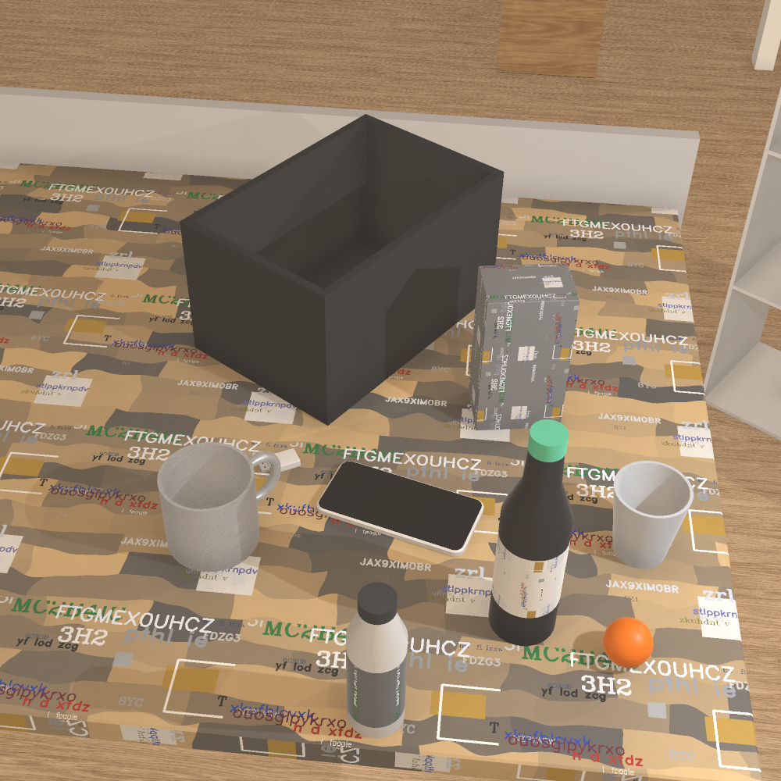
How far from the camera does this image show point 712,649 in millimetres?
1032

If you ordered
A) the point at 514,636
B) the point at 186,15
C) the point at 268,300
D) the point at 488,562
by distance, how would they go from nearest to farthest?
1. the point at 514,636
2. the point at 488,562
3. the point at 268,300
4. the point at 186,15

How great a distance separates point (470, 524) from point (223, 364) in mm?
356

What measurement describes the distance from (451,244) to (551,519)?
43.7 cm

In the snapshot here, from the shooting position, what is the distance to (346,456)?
120.3 cm

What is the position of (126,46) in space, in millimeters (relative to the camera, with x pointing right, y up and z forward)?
(-853, 1111, 3788)

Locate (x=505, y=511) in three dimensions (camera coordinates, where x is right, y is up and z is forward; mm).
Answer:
(94, -99, 953)

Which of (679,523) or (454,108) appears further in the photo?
(454,108)

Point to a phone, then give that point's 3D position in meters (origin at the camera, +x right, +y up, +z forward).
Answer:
[401,508], at (0.010, -0.114, 1.140)

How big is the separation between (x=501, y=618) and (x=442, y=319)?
0.424 metres

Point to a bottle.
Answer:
[376, 663]

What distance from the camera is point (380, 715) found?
3.084 ft

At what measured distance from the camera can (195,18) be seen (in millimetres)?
3954

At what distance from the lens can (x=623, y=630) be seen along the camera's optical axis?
995 mm

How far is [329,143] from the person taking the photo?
134.6 centimetres

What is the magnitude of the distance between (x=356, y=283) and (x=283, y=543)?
0.263 meters

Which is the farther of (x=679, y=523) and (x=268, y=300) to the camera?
(x=268, y=300)

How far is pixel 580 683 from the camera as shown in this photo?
1003mm

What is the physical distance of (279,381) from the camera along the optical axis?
1.253 meters
